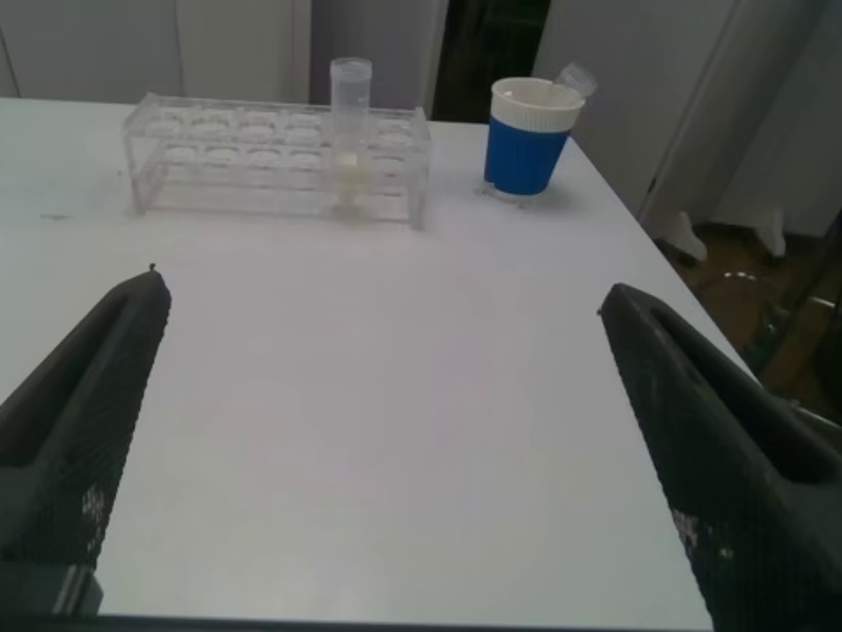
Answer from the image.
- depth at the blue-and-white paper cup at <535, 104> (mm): 499
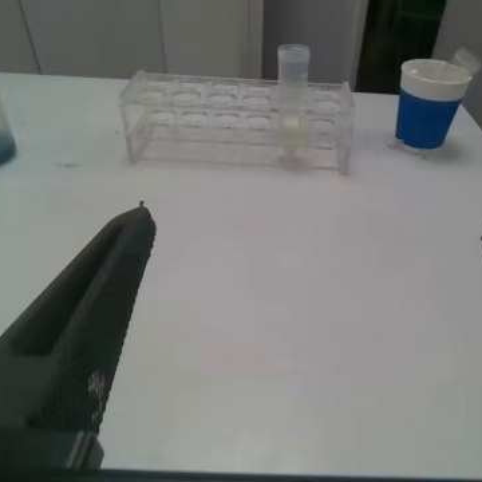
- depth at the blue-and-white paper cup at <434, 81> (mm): 458
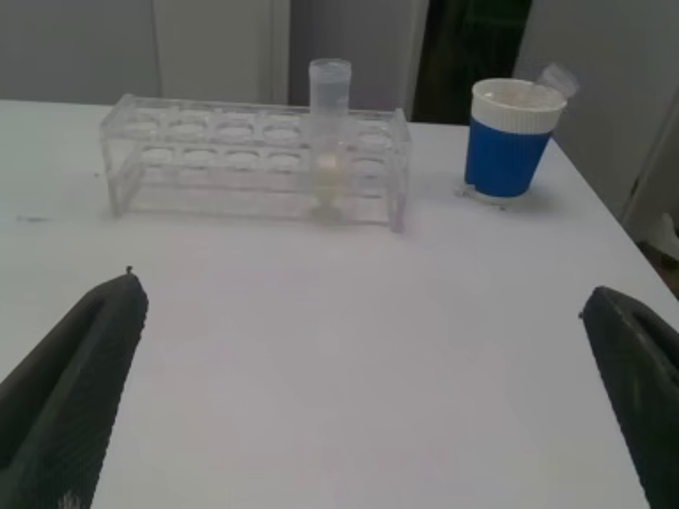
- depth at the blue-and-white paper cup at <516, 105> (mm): 498
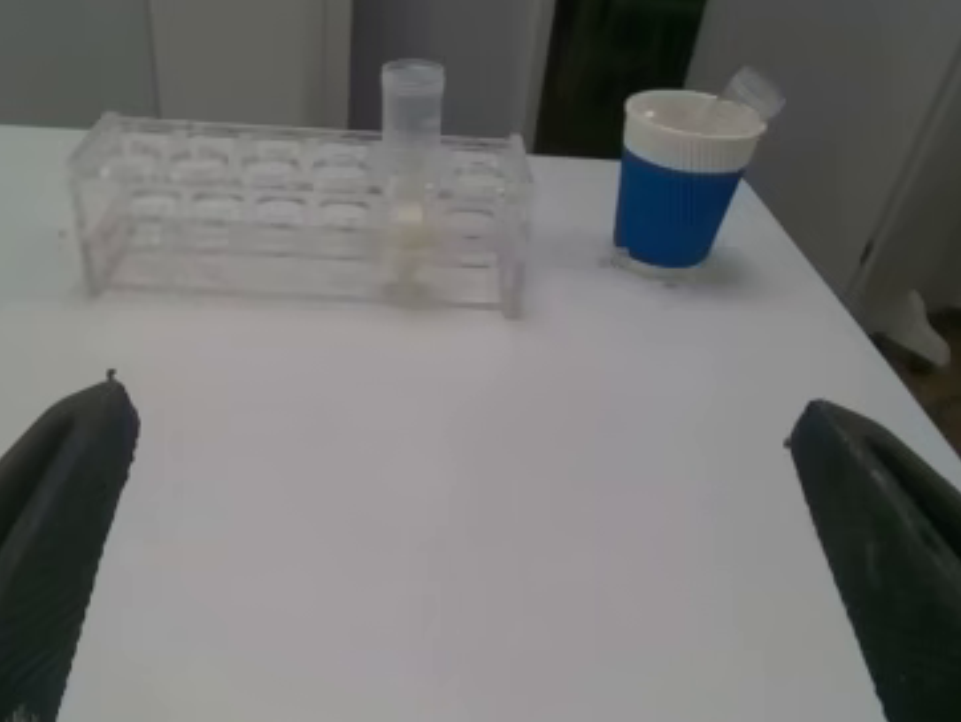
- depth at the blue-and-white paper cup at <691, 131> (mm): 499
